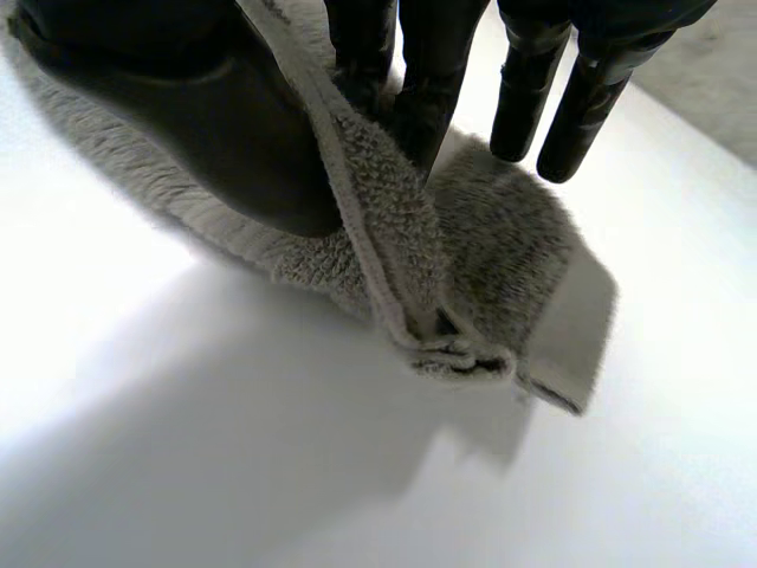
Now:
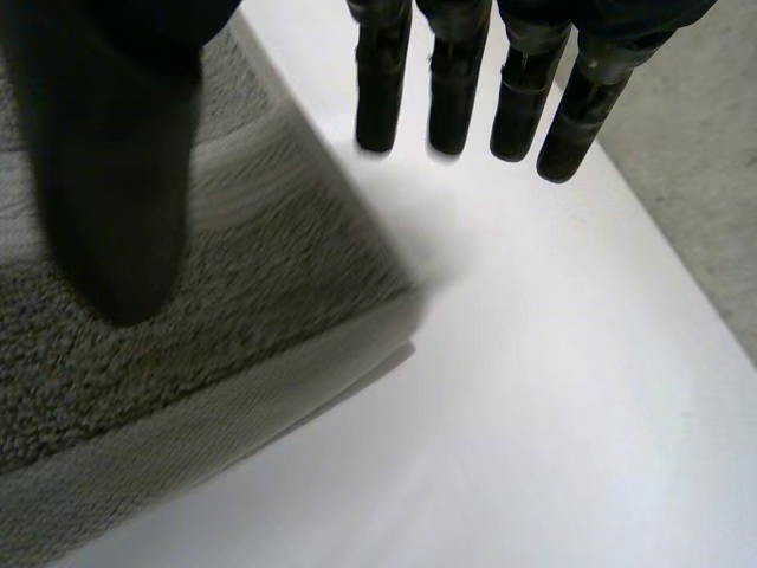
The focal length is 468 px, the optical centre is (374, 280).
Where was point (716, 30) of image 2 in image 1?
out of view
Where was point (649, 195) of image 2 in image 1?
out of view
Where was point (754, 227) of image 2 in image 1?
out of view
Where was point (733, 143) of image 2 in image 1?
out of view
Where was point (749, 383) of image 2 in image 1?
out of view
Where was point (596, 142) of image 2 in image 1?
[721, 147]
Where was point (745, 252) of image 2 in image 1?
out of view
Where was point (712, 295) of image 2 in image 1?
out of view
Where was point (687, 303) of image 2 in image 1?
out of view
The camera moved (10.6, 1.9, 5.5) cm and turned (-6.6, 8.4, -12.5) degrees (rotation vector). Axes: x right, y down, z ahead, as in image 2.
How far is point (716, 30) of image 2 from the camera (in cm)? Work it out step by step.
Match in image 1: out of view, so can't triangulate
Depth by eye ~ 44.6 cm
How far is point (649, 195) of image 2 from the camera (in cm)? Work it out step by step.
Match in image 1: out of view, so can't triangulate
Depth by eye ~ 52.6 cm
